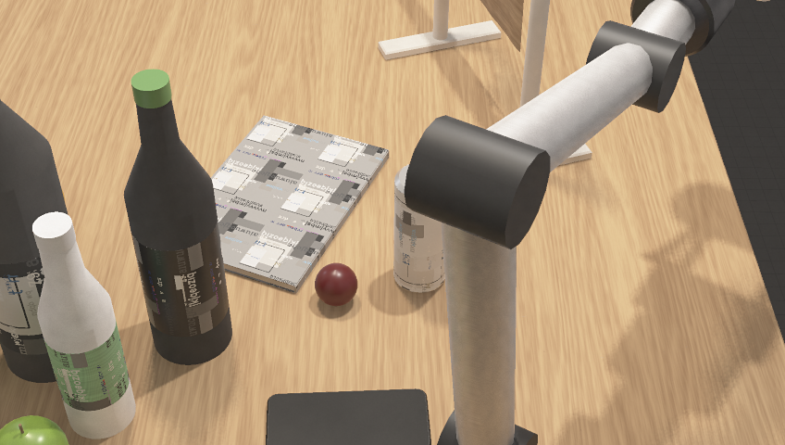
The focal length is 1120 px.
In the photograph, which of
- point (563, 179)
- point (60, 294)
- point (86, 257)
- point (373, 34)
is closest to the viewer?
point (60, 294)

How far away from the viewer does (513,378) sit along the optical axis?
2.430ft

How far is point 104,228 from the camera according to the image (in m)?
1.202

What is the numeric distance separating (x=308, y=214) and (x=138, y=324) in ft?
0.716

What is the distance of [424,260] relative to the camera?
1.098 m

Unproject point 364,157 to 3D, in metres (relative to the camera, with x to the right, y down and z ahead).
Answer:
(-0.032, -0.074, 1.277)

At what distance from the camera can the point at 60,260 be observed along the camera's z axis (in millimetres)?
872

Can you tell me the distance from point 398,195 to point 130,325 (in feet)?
0.963

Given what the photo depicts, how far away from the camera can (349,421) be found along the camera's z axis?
39.59 inches

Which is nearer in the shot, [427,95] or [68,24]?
[427,95]

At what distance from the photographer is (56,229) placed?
33.93 inches

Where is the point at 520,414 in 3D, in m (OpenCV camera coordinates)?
(0.117, 0.175, 1.023)

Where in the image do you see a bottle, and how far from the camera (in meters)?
[175,234], 0.950 meters

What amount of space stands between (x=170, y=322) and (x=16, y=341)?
5.43 inches

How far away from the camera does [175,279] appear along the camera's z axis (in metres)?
0.985

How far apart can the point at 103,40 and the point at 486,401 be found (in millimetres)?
921

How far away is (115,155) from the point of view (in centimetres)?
129.3

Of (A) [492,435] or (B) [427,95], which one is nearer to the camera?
(A) [492,435]
